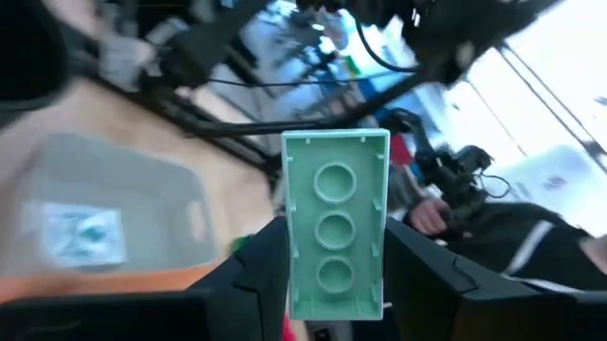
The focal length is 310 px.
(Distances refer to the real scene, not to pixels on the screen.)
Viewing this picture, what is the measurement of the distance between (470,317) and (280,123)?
0.65 m

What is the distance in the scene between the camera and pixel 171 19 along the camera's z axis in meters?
0.49

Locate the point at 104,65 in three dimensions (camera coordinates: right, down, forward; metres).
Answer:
(-0.301, -0.161, 0.455)

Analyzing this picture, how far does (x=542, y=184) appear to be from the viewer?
2608mm

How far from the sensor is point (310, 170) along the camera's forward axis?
92 millimetres

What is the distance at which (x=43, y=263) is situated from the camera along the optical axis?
26.9 centimetres

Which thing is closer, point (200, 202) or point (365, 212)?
point (365, 212)

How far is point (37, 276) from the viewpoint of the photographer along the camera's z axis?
9.72 inches

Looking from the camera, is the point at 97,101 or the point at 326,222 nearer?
the point at 326,222

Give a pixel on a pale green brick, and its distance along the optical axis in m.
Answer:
[334,238], 0.096 m

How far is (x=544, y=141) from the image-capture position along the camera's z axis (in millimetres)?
2719

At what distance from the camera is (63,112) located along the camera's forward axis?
1.249 feet

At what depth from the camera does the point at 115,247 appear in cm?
34.2

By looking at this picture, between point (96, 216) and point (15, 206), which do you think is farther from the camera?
point (96, 216)

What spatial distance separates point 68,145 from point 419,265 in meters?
0.35

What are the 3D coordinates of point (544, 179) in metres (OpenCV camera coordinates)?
(2.052, 0.051, 2.612)

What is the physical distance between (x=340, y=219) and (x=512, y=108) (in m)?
3.48

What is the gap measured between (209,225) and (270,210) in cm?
35.0
